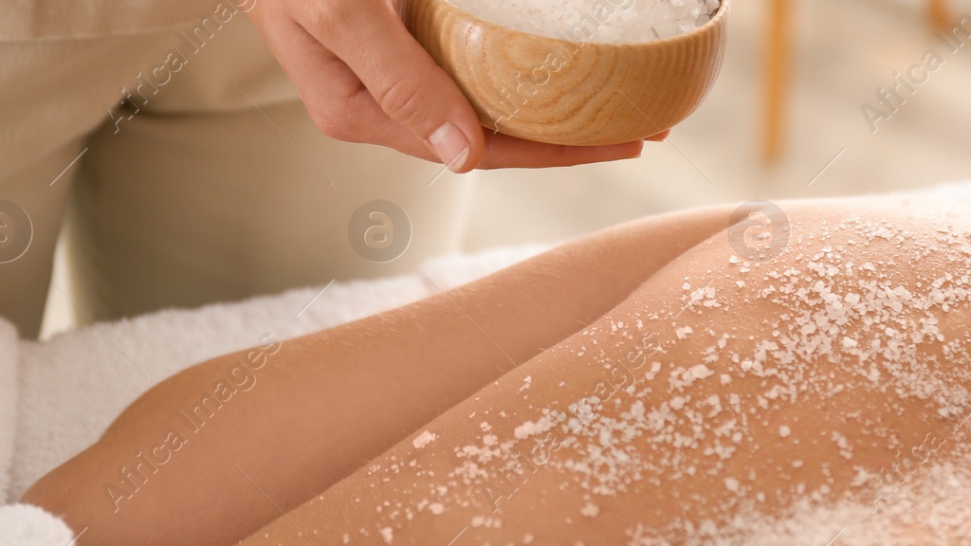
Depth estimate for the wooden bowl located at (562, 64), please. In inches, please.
23.5 inches

